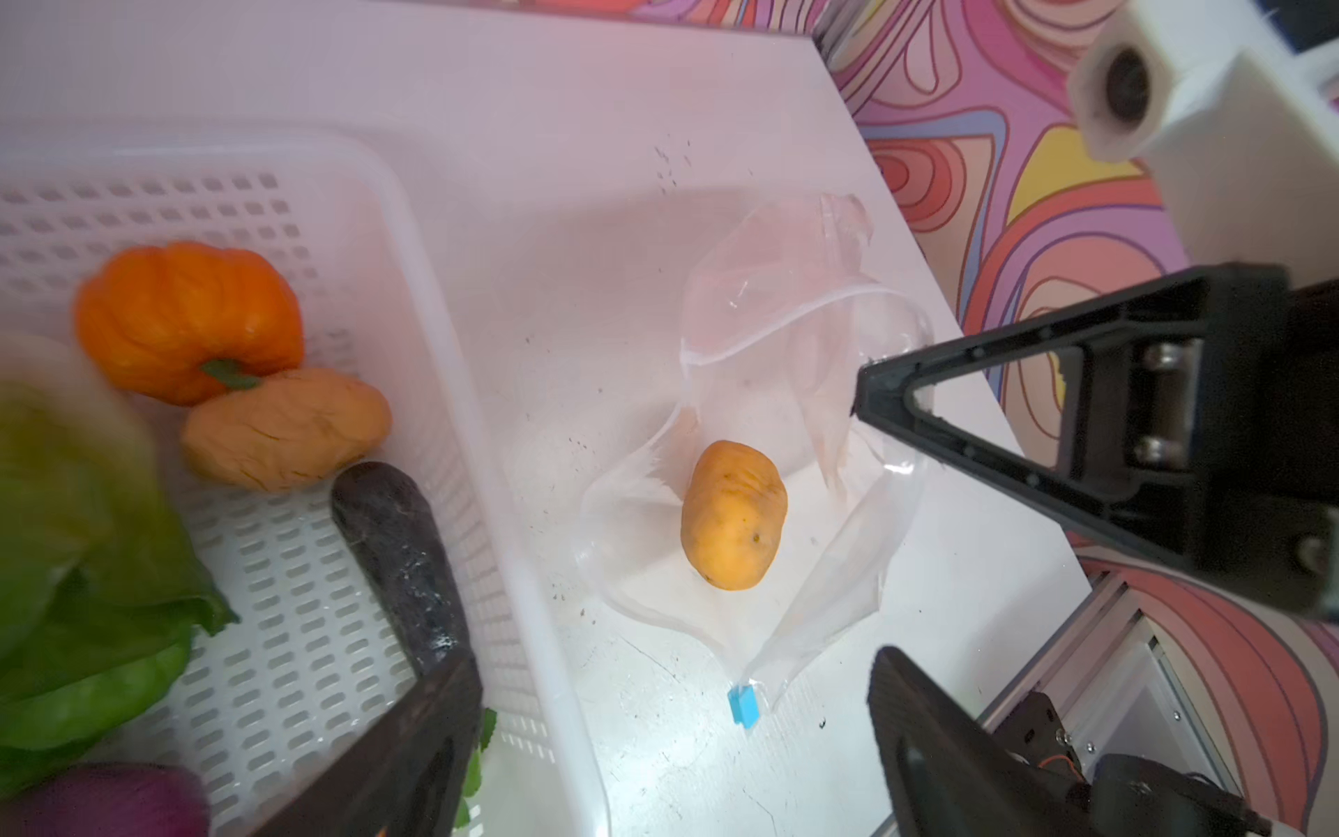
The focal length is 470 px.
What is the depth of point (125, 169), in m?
0.205
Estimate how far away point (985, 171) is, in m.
0.544
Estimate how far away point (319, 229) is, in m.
0.256
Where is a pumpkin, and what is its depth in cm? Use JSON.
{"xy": [188, 315], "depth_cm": 21.1}
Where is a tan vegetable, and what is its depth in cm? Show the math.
Location: (736, 492)
Edges: (683, 505), (781, 527)
Size in pixels = √((781 - 683)² + (527 - 505)²) = 100 px
Actual size ≈ 5.7 cm
Distance = focal length × actual size / size in pixels = 470 × 5.7 / 100 = 26.8 cm
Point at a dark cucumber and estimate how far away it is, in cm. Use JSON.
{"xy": [383, 515], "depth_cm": 24.0}
